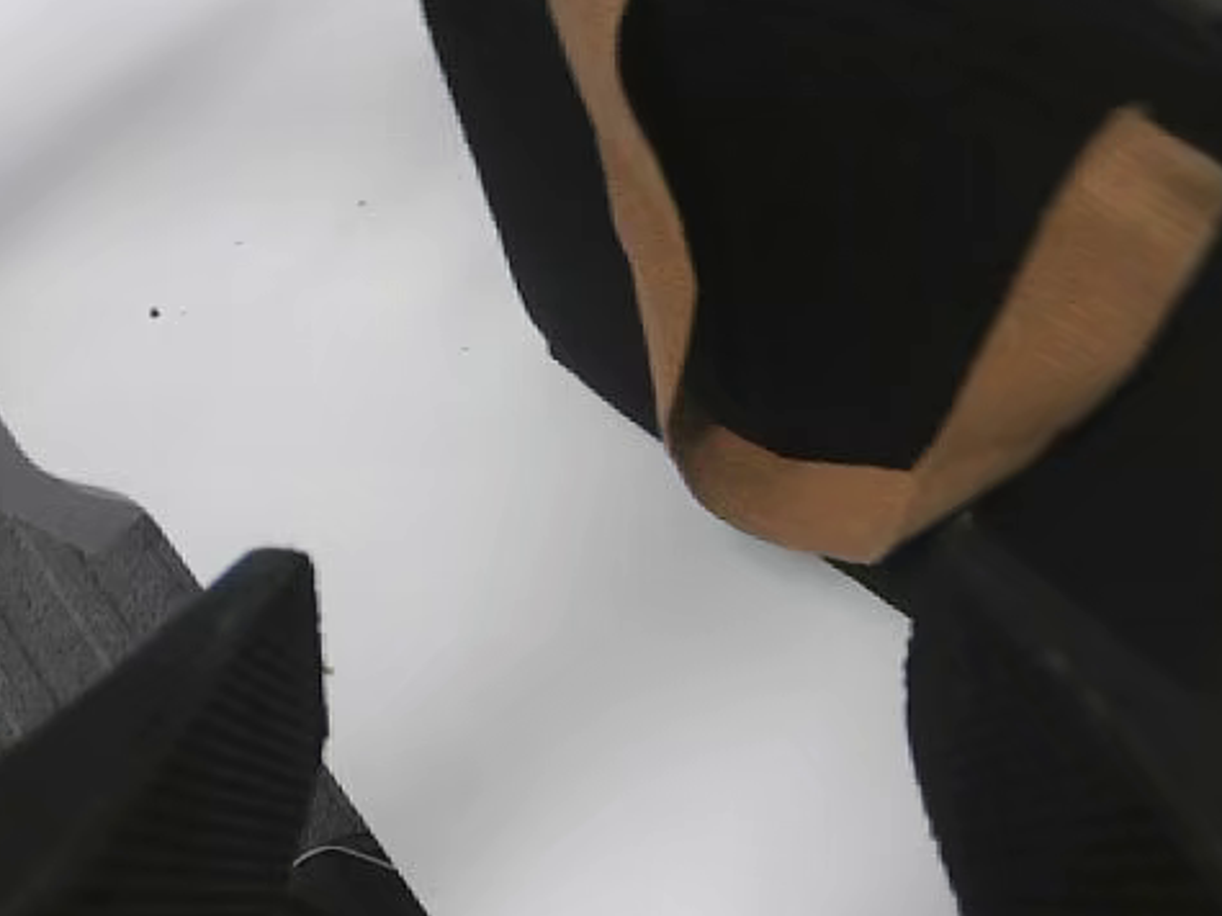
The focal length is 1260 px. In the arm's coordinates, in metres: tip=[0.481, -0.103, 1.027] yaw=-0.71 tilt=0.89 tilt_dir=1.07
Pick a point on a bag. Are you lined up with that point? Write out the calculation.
Bag: pixel (881, 196)
Going straight down, the gripper lands at: (831, 859)
Error right in the picture ≈ 0.032 m
Error up in the picture ≈ 0.127 m
Picture right, in the arm's axes = (cos(yaw), sin(yaw)) = (cos(-0.71), sin(-0.71)) = (0.758, -0.652)
Picture up, in the arm's axes = (-sin(yaw), cos(yaw)) = (0.652, 0.758)
Move = error right × picture right + error up × picture up = 0.032 × (0.758, -0.652) + 0.127 × (0.652, 0.758) = (0.107, 0.075) m
Goal = tip + move = (0.481, -0.103) + (0.107, 0.075) = (0.588, -0.028) m
Distance to move = √(0.107² + 0.075²) = 0.131 m
Lined up (within 0.02 m)? 0.131 ≥ 0.02, so no
